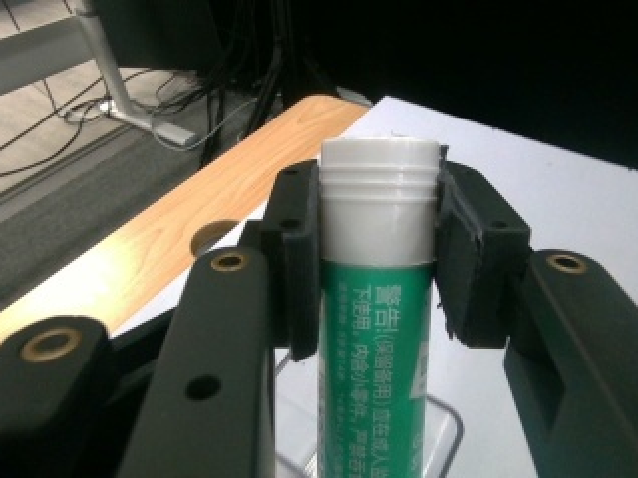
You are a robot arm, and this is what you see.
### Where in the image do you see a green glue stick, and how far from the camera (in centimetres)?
(375,349), 9.6cm

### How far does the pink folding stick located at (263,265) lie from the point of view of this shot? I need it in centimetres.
I can't find the pink folding stick in this picture.

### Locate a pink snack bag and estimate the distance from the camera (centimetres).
I'd need a view that shows the pink snack bag, and this one doesn't.

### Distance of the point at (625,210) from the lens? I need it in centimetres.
I'd estimate 33.4cm.

